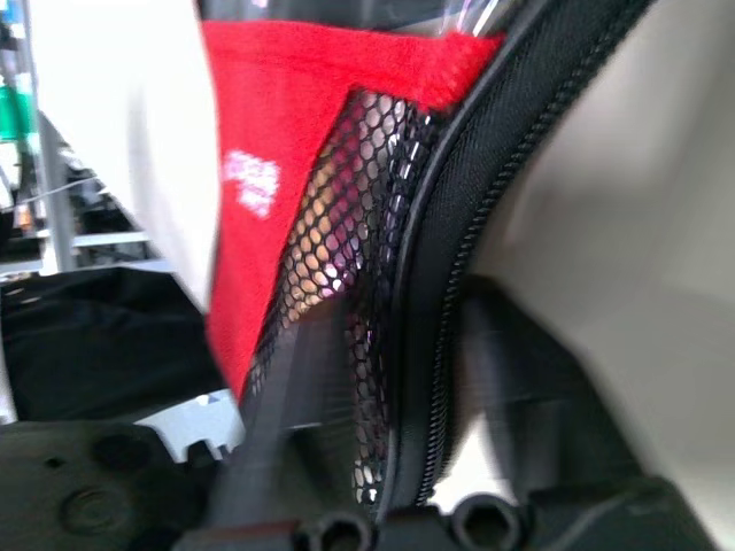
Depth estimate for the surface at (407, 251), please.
8.0 centimeters
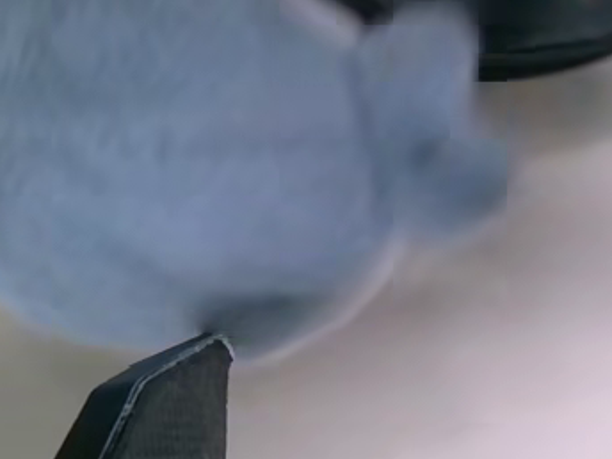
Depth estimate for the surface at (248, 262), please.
10.5 centimeters
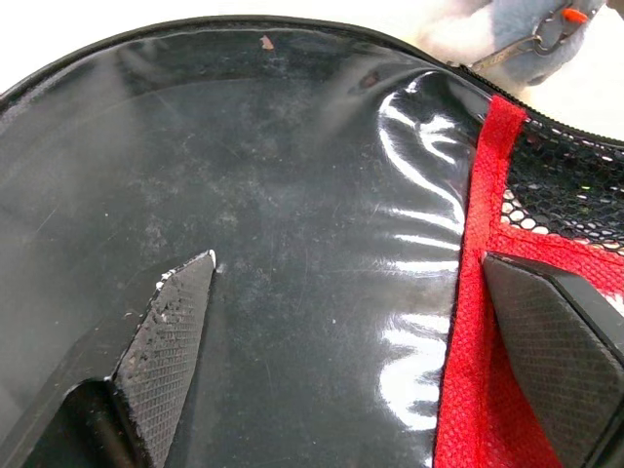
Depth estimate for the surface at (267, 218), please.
11.2 centimeters
